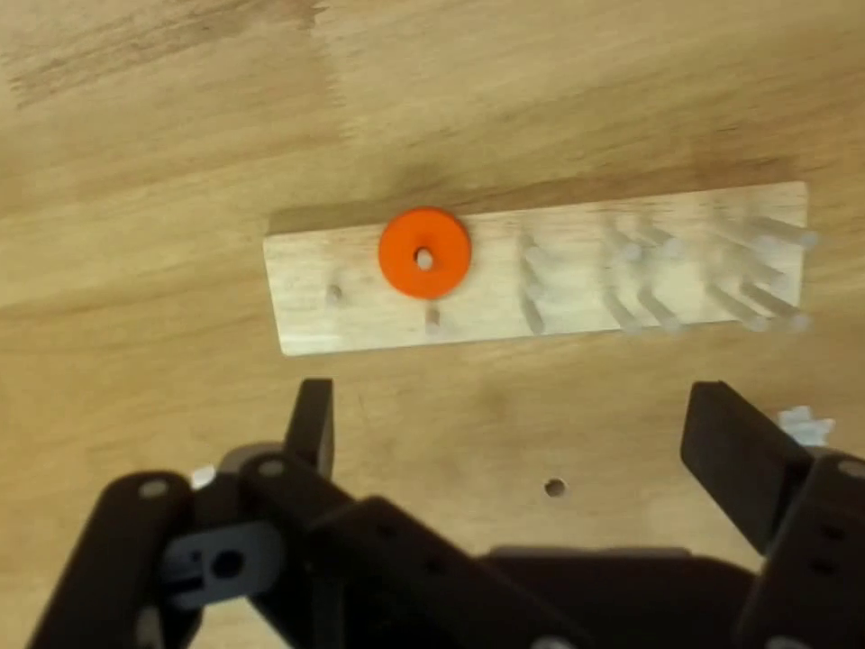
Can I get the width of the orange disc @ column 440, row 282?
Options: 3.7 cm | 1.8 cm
3.7 cm

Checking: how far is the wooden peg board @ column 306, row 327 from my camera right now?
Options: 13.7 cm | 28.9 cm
28.9 cm

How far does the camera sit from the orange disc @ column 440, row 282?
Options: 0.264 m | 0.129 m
0.264 m

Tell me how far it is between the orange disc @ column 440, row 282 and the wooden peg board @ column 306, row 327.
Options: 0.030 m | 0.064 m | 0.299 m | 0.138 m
0.064 m

